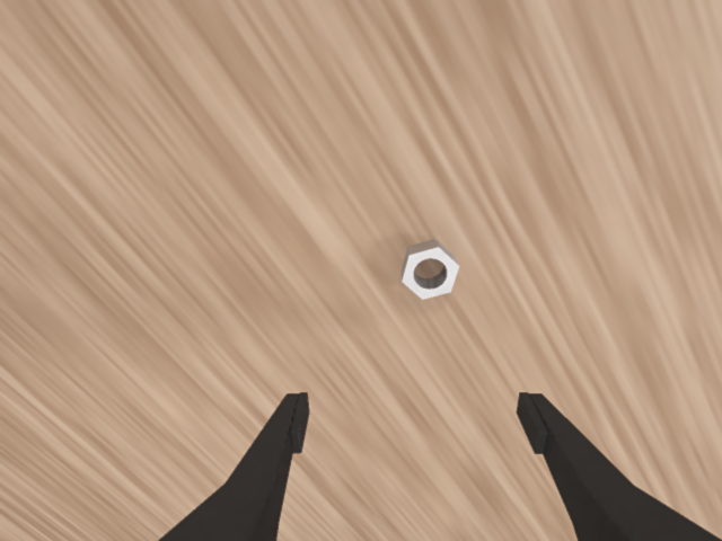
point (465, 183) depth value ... 0.12 metres
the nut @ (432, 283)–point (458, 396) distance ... 0.05 metres
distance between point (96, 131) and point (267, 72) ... 0.06 metres
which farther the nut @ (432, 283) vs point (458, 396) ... point (458, 396)
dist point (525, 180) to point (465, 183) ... 0.02 metres
